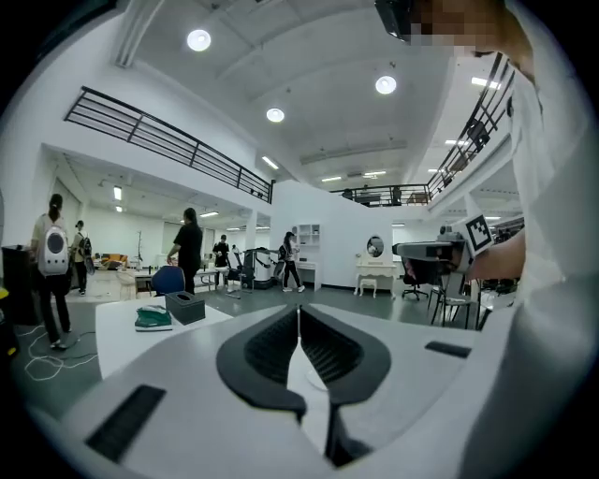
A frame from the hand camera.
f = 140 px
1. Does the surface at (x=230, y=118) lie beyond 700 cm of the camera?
No.
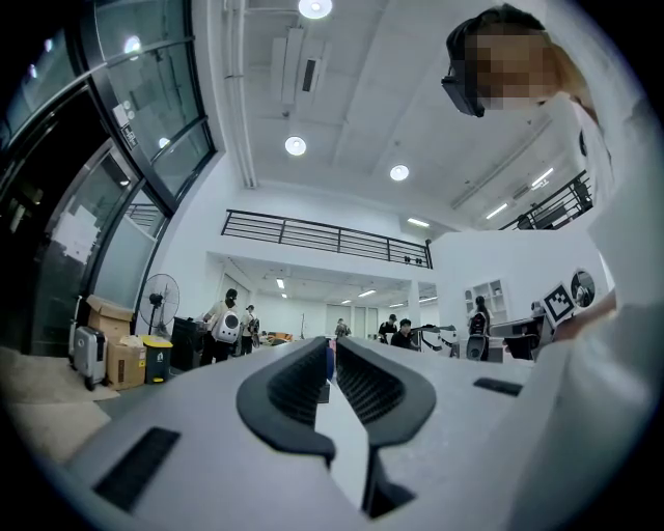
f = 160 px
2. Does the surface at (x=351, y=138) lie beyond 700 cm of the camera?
No.
